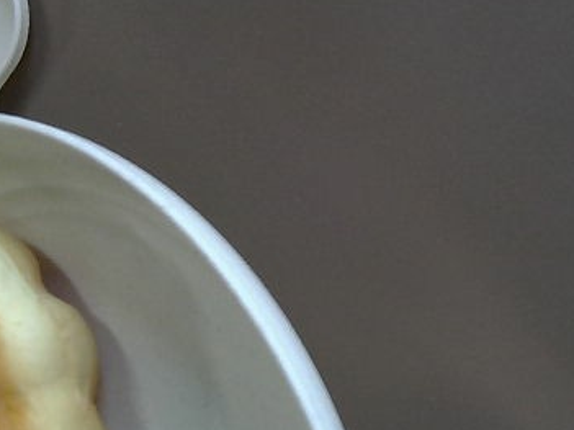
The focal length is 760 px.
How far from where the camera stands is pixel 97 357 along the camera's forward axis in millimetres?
181

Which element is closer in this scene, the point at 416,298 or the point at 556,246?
the point at 556,246

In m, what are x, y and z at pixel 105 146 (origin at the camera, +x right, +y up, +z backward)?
(-0.083, 0.032, -0.350)

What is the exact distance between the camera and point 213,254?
0.17m

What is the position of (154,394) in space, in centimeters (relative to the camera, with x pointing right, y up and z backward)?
(-3.1, -4.2, -17.9)

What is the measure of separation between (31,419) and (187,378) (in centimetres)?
3.6

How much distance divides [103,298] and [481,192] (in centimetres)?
15.9

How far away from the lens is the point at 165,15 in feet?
1.07

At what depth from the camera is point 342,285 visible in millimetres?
313

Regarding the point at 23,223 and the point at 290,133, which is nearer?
the point at 23,223

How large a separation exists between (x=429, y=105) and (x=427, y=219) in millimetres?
44

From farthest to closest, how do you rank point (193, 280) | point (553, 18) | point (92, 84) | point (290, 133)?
point (92, 84) → point (290, 133) → point (553, 18) → point (193, 280)

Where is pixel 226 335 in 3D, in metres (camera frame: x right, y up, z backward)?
(-0.013, -0.027, -0.167)

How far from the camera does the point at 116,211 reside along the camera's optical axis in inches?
6.85

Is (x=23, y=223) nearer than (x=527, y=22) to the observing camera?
Yes

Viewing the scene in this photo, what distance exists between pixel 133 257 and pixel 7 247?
35 mm

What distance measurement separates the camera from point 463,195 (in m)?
0.29

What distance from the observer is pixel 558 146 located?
269 millimetres

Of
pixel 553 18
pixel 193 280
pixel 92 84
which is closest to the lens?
pixel 193 280

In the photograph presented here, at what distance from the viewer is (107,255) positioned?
17.8 cm

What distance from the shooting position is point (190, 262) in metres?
0.17

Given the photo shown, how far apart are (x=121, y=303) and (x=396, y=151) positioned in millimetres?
149

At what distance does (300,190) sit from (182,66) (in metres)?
0.07
